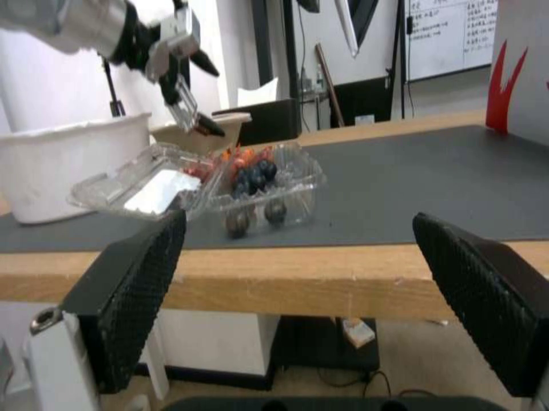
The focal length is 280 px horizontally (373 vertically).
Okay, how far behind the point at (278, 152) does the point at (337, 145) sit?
10.2 cm
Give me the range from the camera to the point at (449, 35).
214.0 cm
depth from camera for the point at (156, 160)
34.6 cm
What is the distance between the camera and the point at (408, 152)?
36.6 cm
